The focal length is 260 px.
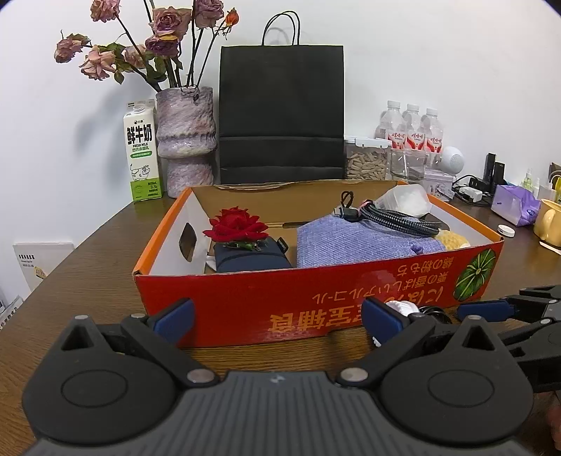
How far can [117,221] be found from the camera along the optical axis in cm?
43.4

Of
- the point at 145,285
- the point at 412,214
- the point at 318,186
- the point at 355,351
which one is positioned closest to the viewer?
the point at 145,285

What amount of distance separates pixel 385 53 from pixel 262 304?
26.86 inches

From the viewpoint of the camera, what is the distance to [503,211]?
445 mm

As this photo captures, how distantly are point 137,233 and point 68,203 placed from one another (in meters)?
0.52

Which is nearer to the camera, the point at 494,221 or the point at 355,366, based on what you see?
the point at 355,366

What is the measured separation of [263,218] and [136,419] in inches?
14.06

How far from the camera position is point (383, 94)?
56.6cm

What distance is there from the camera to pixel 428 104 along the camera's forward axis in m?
0.57

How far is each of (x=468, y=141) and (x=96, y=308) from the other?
0.95 metres

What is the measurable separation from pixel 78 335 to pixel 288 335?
148 mm

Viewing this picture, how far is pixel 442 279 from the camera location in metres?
0.19

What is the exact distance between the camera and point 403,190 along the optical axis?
0.31 metres

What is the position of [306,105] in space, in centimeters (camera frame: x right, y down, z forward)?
(5.6, -25.9, 47.8)

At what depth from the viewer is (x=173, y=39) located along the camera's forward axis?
330 millimetres

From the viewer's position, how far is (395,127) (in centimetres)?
56.6

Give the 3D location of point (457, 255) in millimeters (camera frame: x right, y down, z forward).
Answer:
(149, 17, 180)

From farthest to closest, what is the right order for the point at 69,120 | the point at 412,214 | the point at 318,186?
1. the point at 69,120
2. the point at 318,186
3. the point at 412,214

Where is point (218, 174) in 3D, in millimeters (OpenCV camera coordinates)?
(-139, -139, 584)

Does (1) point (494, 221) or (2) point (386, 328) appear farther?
(1) point (494, 221)

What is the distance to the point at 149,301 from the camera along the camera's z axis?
0.514 feet

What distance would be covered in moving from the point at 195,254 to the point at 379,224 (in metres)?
0.19

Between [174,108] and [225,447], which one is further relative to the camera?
[174,108]
